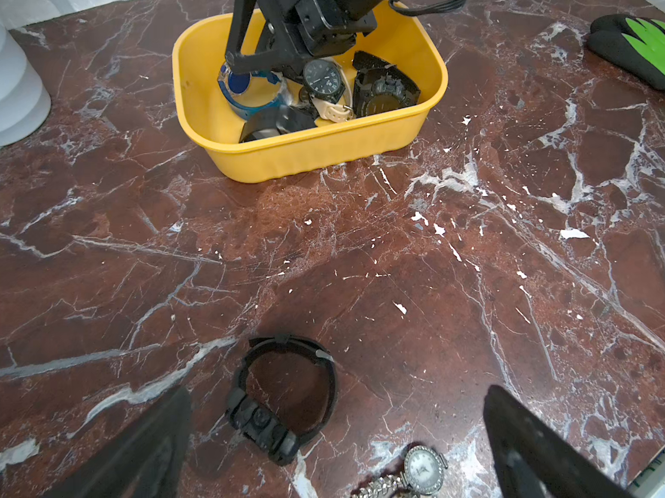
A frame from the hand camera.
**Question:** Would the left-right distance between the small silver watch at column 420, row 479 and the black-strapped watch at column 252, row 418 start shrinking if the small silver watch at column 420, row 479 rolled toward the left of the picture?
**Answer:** Yes

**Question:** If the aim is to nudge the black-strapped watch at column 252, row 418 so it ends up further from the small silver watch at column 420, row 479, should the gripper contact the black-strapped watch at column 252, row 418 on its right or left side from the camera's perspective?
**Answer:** Right

